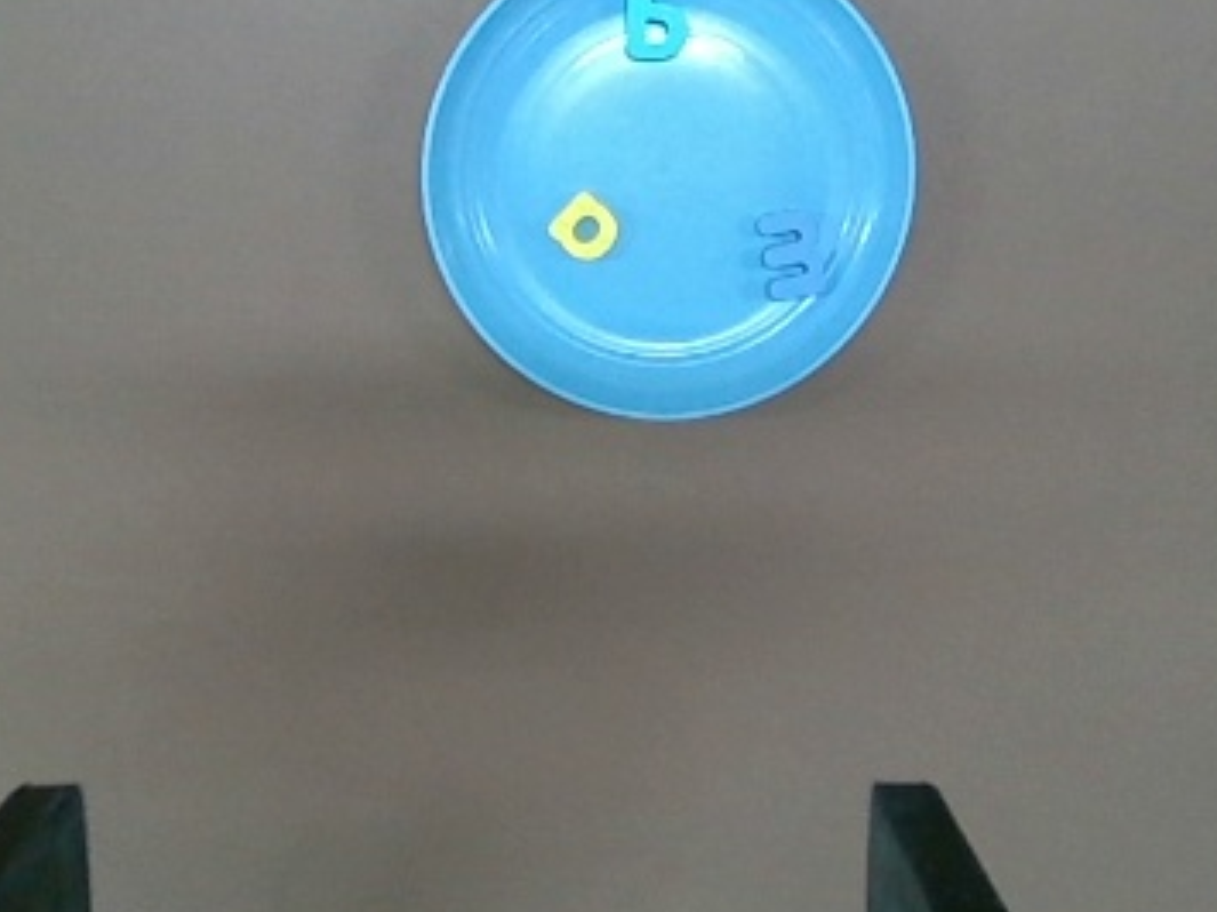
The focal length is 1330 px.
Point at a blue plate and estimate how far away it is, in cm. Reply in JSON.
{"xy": [673, 176], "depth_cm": 54.7}
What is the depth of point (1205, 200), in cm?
55.6
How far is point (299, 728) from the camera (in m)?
0.596
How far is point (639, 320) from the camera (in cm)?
55.6
